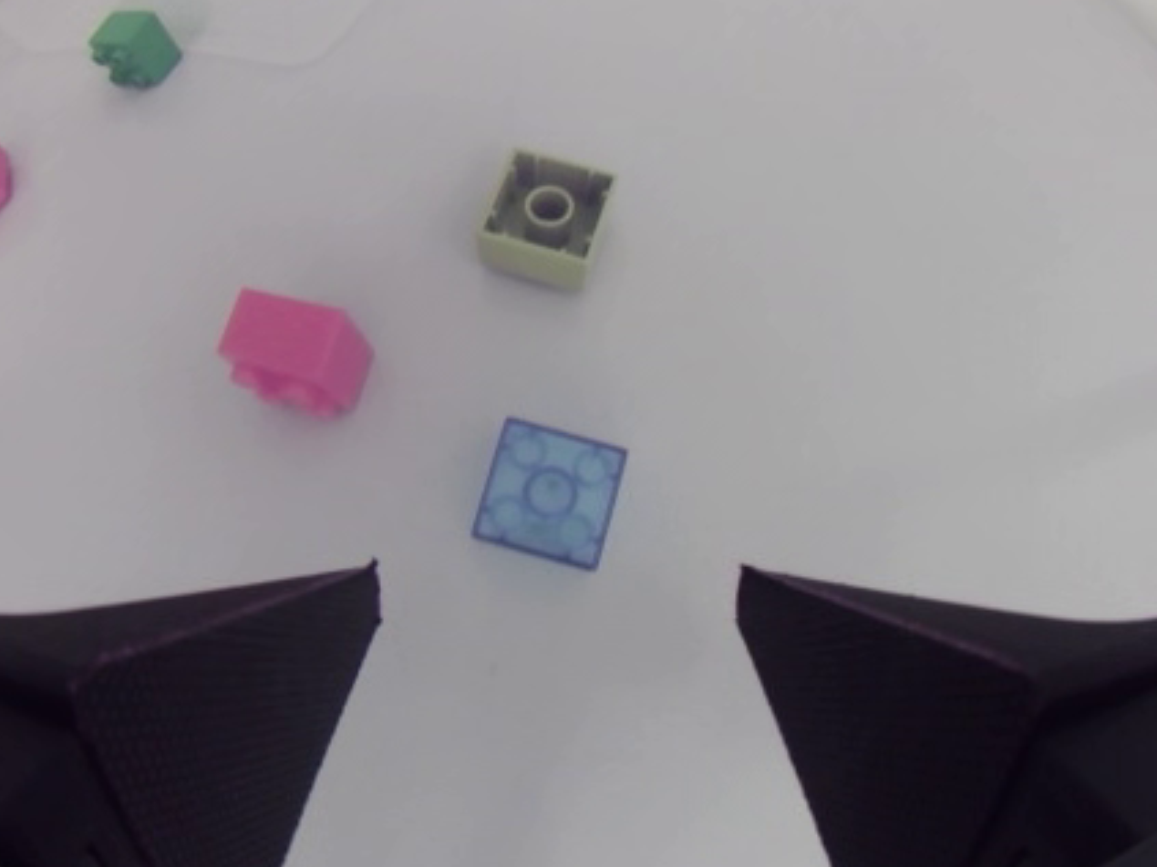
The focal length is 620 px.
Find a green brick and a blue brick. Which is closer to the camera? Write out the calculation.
Green brick: at (132, 42), depth ≈ 16.8 cm
Blue brick: at (551, 490), depth ≈ 14.7 cm
Comparison: 14.7 < 16.8
Closer to the camera: blue brick
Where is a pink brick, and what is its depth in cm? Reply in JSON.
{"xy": [296, 348], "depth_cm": 14.1}
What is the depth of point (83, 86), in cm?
19.6
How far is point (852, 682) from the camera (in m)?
0.070
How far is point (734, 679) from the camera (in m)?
0.157
